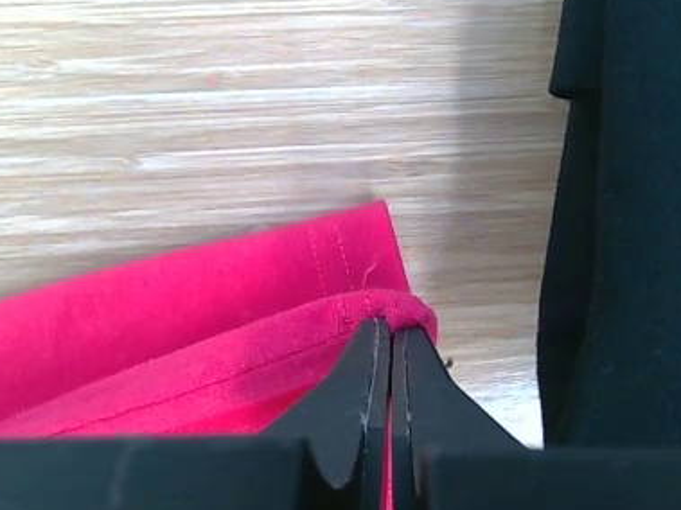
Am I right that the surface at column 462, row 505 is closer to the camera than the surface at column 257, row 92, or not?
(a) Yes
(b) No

(a)

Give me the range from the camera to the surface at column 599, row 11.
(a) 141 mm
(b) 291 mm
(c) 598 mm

(a)

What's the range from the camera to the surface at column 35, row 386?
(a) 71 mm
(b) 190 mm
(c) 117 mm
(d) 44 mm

(b)

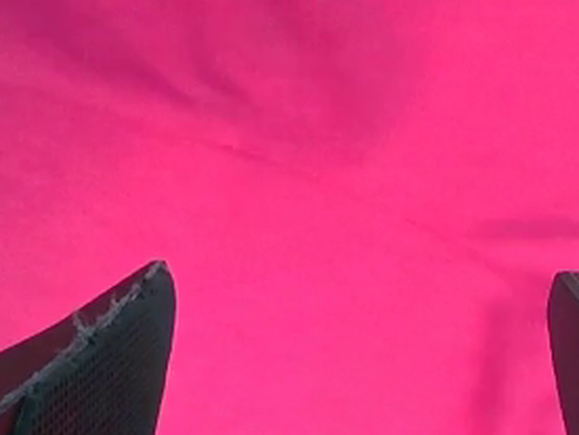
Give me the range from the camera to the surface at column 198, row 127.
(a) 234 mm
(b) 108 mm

(a)

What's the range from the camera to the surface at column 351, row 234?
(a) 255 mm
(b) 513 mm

(a)

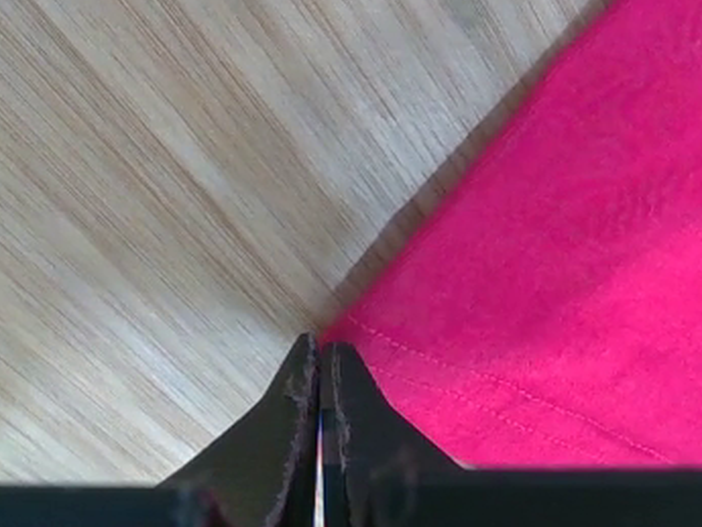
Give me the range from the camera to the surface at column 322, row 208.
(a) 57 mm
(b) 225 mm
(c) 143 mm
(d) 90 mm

(c)

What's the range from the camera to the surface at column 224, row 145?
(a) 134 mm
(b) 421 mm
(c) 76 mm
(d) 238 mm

(a)

